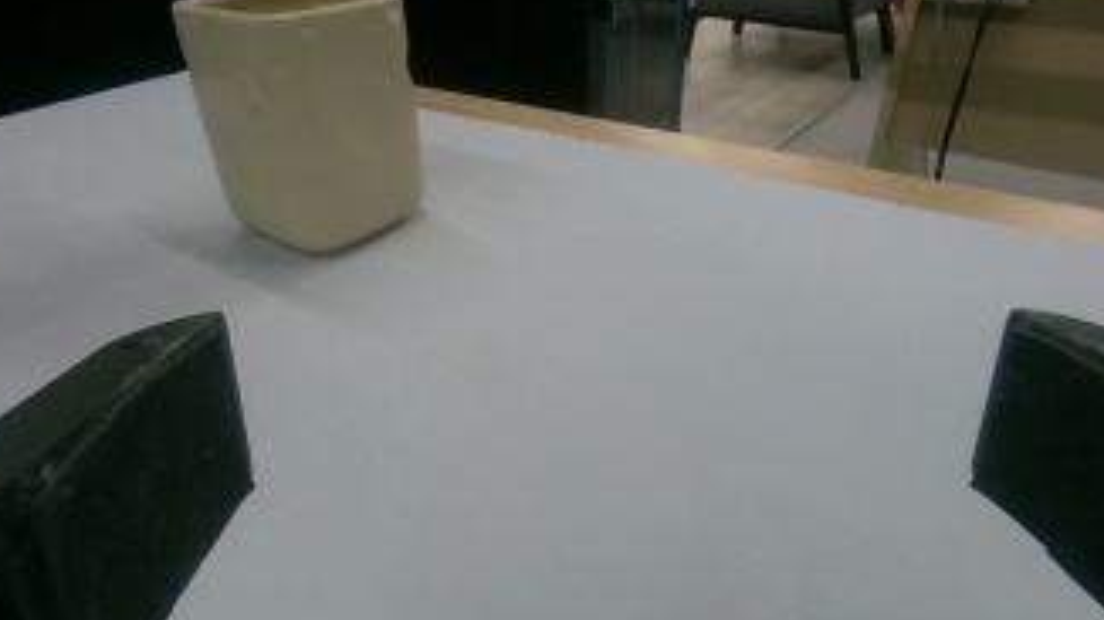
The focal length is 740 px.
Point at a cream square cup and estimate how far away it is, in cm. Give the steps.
Pixel: (303, 110)
Edge pixels: (208, 131), (415, 100)
Size in pixels = sqrt((415 - 208)^2 + (131 - 100)^2) = 209 px
True size ≈ 9.6 cm
Depth = focal length * true size / size in pixels = 740 * 9.6 / 209 = 34.0 cm
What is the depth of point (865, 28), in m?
3.735
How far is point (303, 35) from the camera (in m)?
0.297
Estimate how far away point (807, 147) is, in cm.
244.1
